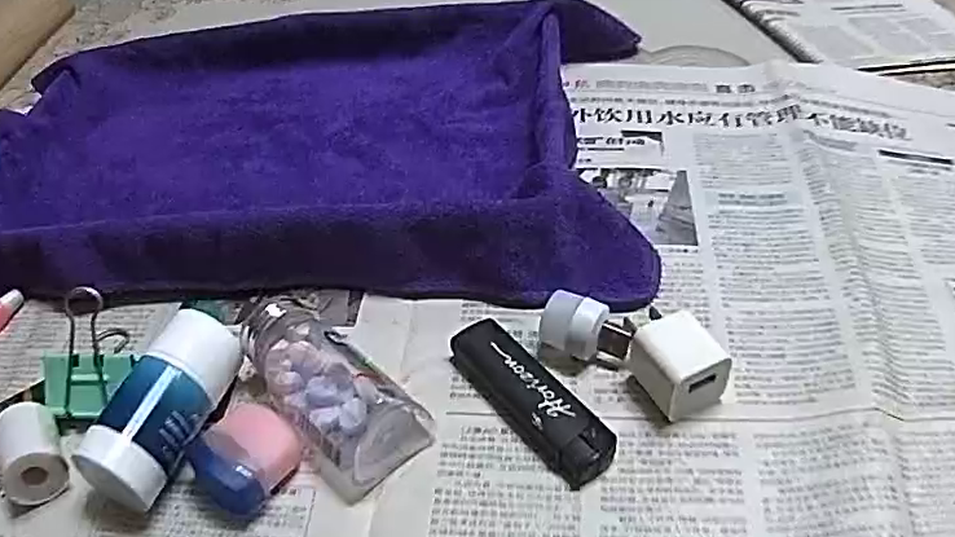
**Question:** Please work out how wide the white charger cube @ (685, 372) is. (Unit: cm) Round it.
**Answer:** 4 centimetres

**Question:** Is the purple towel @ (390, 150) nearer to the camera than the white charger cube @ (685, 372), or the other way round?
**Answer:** The white charger cube

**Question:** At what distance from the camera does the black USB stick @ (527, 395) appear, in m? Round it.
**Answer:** 0.29 metres

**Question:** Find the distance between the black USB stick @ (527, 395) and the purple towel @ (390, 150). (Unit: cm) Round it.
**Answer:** 18 centimetres

